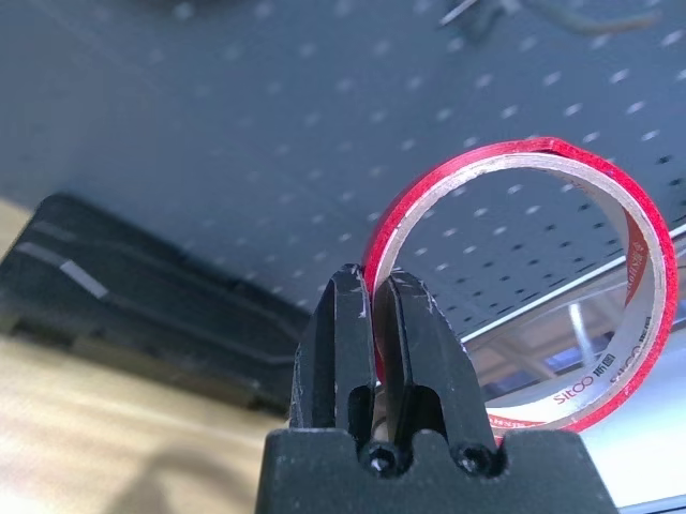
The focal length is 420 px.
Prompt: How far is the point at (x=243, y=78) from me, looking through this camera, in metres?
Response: approx. 0.210 metres

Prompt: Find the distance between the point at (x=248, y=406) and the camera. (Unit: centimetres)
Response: approx. 28.4 centimetres

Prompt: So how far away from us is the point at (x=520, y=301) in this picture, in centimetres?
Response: approx. 35.5 centimetres

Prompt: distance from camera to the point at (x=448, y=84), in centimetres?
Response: approx. 22.1 centimetres

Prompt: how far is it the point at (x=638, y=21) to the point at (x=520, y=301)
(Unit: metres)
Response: approx. 0.213 metres

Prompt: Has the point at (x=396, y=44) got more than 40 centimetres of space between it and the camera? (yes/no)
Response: no

